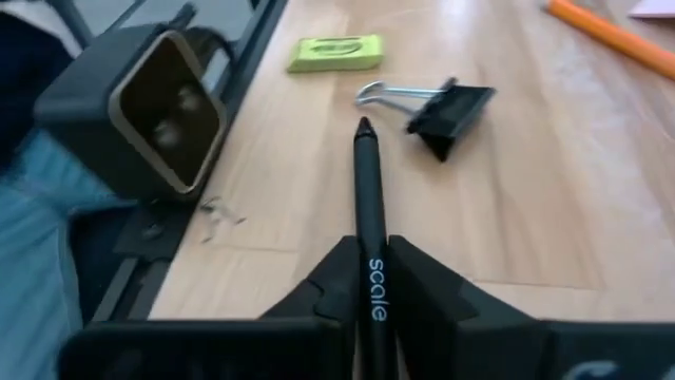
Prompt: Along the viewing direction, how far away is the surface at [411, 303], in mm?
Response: 77

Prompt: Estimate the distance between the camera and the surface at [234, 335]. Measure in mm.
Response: 34

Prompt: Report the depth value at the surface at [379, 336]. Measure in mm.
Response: 88

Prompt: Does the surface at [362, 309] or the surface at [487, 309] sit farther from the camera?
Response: surface at [362, 309]

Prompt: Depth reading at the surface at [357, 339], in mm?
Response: 92

